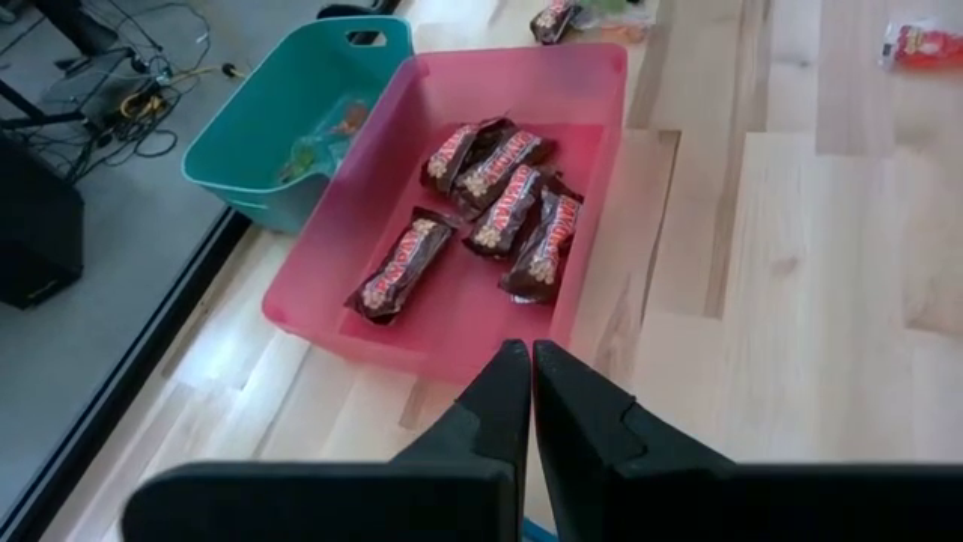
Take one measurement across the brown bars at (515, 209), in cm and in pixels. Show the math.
Physical size: about 7.7 cm
Endpoints: (481, 255), (543, 172)
Size in the image = sqrt((543 - 481)^2 + (255 - 172)^2) = 104 px
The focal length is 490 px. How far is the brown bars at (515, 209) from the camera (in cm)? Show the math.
Depth = focal length * physical size / size in the image = 490 * 7.7 / 104 = 36.3 cm
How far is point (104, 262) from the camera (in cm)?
201.4
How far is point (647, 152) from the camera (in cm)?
36.9
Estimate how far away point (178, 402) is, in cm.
36.6
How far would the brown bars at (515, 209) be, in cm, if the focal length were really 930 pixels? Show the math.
Depth = focal length * physical size / size in the image = 930 * 7.7 / 104 = 68.9 cm
